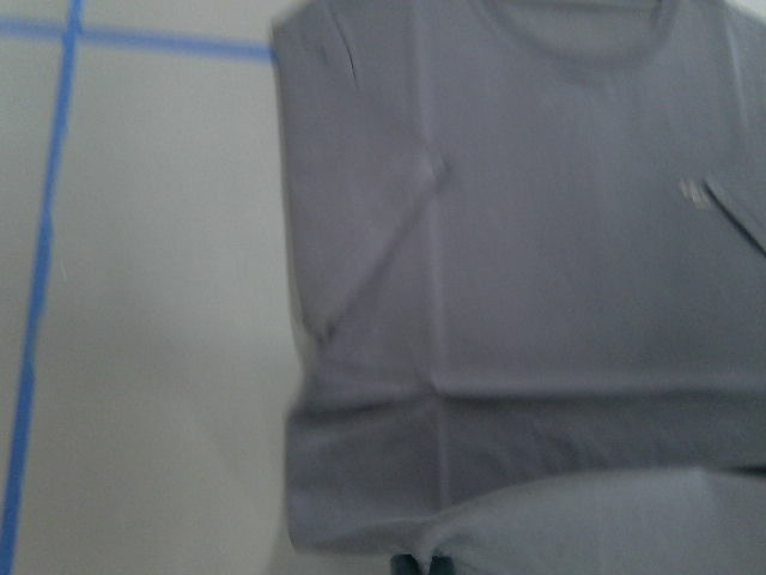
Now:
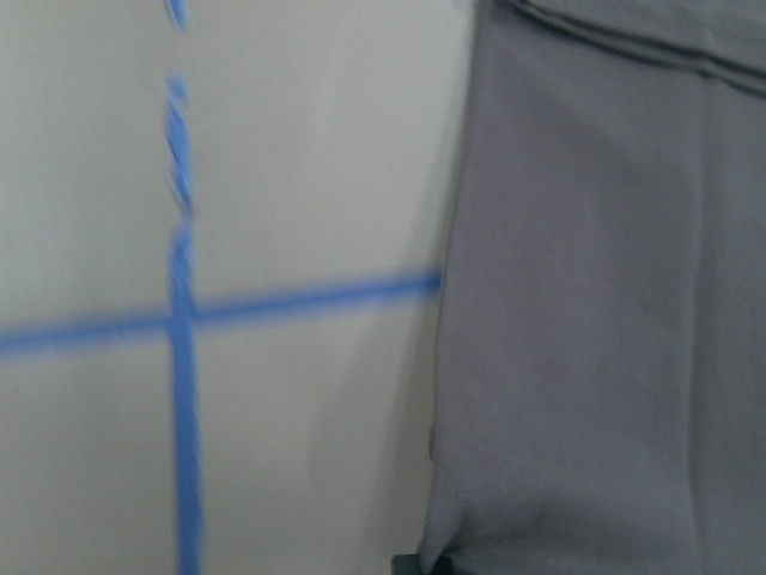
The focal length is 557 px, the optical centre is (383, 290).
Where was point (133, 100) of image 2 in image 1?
out of view
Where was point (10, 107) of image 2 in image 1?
out of view
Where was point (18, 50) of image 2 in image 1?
out of view
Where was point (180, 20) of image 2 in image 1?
out of view
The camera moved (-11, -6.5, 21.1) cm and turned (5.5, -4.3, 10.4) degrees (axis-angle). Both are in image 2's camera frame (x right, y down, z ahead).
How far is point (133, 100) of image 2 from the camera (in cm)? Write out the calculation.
In image 1: out of view, so can't triangulate
Depth ≈ 26.7 cm
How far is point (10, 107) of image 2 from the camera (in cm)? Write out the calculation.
In image 1: out of view, so can't triangulate
Depth ≈ 26.7 cm
